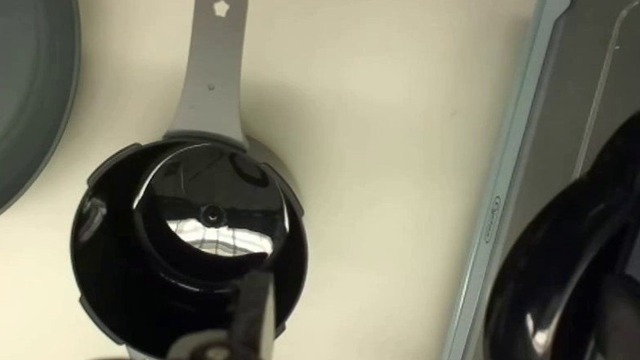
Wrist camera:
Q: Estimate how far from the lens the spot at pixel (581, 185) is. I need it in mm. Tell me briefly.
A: The distance between the lens and the spot at pixel (581, 185) is 185 millimetres.
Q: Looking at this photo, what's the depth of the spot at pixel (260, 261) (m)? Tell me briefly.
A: The distance from the camera to the spot at pixel (260, 261) is 0.367 metres.
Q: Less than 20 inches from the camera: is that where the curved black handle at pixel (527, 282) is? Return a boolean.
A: True
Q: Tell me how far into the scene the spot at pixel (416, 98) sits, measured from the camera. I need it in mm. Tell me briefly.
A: The spot at pixel (416, 98) sits 359 millimetres from the camera.
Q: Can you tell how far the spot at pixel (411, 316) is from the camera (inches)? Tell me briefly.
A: From where the picture was taken, the spot at pixel (411, 316) is about 15.2 inches away.
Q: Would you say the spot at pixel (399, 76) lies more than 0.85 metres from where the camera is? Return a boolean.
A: False
